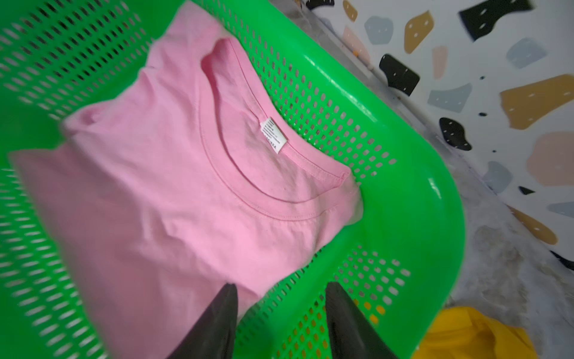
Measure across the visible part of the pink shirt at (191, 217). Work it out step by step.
Physical size ≈ 25.2 cm
Edge pixels: (92, 104), (261, 297)
Size in the image = √((261 - 92)² + (297 - 104)²) = 257 px
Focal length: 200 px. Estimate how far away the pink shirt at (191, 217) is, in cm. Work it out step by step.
Distance from the camera = focal length · physical size / size in the image = 200 · 25.2 / 257 = 19.6 cm
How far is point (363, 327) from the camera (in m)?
0.066
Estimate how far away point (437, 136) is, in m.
0.272
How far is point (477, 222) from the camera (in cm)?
23.2
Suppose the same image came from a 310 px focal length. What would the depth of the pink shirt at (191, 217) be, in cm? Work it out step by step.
Distance from the camera = focal length · physical size / size in the image = 310 · 25.2 / 257 = 30.4 cm
